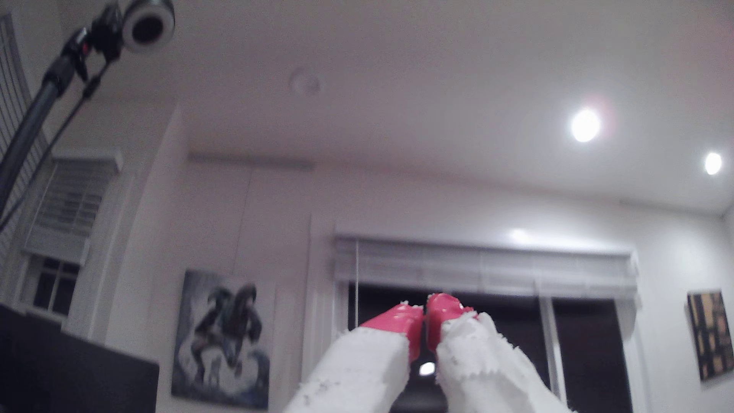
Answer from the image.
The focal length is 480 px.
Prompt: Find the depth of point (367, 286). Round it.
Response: 202 cm from the camera.

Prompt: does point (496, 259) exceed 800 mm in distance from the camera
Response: yep

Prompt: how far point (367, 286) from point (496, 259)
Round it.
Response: My estimate is 59 cm.

